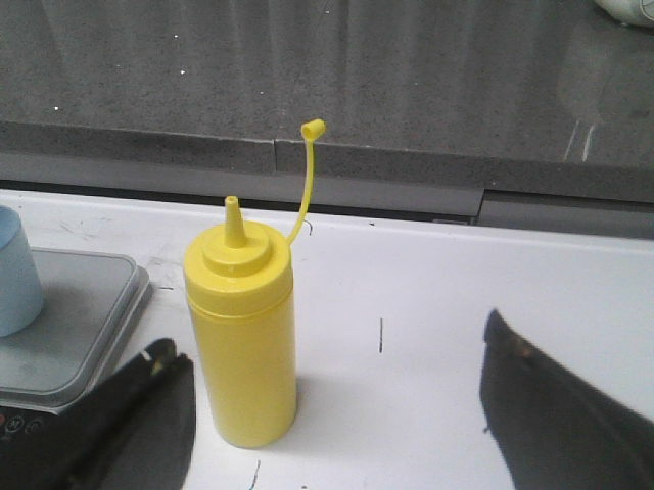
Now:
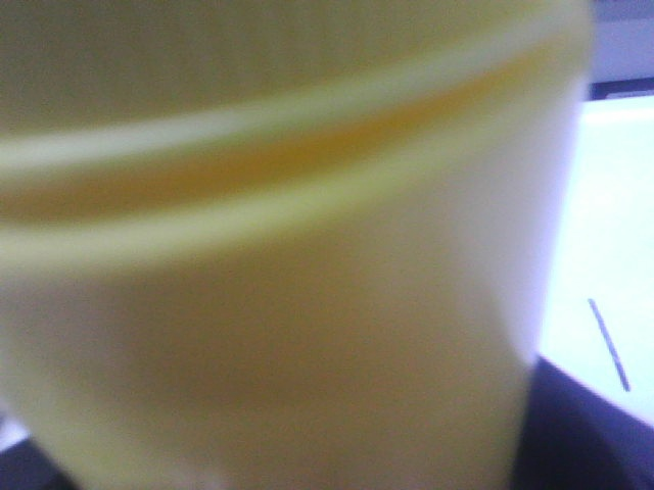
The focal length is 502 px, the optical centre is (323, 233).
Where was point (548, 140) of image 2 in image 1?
[394, 239]
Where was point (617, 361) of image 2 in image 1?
[382, 342]
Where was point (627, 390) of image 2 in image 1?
[381, 352]
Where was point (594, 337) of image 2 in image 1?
[377, 332]
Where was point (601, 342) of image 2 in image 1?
[379, 334]
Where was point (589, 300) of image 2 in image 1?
[382, 318]
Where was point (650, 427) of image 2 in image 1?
on the gripper
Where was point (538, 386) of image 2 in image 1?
on the gripper
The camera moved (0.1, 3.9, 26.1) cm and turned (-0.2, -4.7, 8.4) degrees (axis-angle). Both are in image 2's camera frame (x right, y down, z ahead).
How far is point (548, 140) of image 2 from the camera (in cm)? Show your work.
In image 1: (394, 239)
Lens distortion: small
Corrected for the turn = (394, 239) rotated by (0.2, 4.7, -8.4) degrees = (436, 224)
Parallax in x = 436 − 548 = -112 px
Pixels from centre = 436 − 323 = 113 px
Depth = (focal length × move right − pixels from centre × move ahead) ÷ parallax = (502 × 0.1 − 113 × 26.1) ÷ (-112) = (50.2 − 2949.3) ÷ (-112) = -2899.1 ÷ (-112) = 25.9 cm
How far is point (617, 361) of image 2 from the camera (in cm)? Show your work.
In image 1: (382, 342)
Lens distortion: small
Corrected for the turn = (382, 342) rotated by (0.2, 4.7, -8.4) degrees = (440, 329)
Parallax in x = 440 − 617 = -177 px
Pixels from centre = 440 − 323 = 117 px
Depth = (focal length × move right − pixels from centre × move ahead) ÷ parallax = (502 × 0.1 − 117 × 26.1) ÷ (-177) = (50.2 − 3053.7) ÷ (-177) = -3003.5 ÷ (-177) = 17.0 cm
